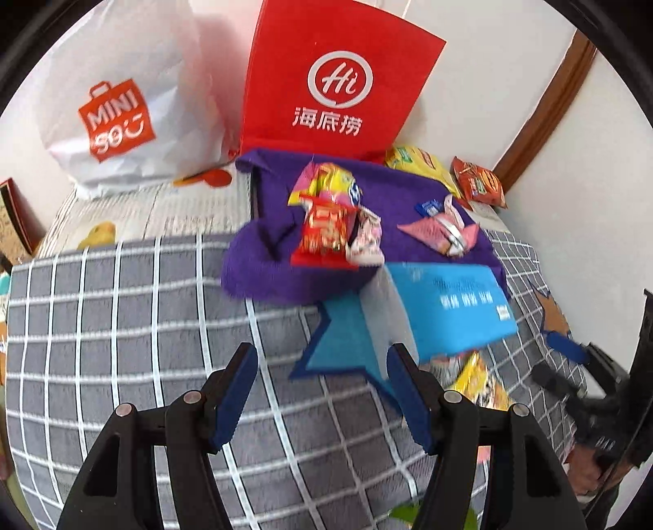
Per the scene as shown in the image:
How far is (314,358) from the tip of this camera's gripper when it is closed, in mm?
70

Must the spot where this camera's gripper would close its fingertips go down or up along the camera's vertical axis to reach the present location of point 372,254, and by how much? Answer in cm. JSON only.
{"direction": "up", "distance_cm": 6.0}

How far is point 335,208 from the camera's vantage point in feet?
0.693

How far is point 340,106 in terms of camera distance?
27.1cm

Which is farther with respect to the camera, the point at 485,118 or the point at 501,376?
the point at 485,118

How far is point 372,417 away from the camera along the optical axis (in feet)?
0.587

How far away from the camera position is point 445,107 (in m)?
0.382

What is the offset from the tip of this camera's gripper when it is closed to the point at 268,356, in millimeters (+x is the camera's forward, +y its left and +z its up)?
(55, 41, -22)

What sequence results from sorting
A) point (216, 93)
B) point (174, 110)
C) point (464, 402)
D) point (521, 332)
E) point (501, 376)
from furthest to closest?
point (521, 332) > point (216, 93) > point (501, 376) > point (174, 110) > point (464, 402)

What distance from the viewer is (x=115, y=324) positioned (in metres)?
0.155

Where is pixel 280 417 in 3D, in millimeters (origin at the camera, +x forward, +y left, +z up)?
(162, 29, -98)

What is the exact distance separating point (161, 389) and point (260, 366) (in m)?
0.080

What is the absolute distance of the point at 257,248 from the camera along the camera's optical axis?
19.7 centimetres

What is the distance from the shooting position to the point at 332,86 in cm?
24.4

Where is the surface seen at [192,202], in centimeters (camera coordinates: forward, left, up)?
(25.9, 15.3, 9.5)

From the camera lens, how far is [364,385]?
19.3 centimetres

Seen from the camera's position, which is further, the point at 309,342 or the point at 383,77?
the point at 383,77

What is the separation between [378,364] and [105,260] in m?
0.274

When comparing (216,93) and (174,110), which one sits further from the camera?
(216,93)

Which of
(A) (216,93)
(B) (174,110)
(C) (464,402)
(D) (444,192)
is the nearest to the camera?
(C) (464,402)

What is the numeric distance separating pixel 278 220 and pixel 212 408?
21.6 centimetres

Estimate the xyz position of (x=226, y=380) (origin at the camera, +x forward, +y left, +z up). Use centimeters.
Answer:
(8.1, 3.4, -3.5)

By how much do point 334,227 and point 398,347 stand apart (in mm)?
126

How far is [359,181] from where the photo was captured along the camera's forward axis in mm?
357

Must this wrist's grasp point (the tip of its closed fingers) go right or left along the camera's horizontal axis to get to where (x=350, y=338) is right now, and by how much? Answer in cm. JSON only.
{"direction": "right", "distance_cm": 2.6}

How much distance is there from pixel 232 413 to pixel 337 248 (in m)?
0.154

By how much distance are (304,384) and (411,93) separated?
37.2 cm
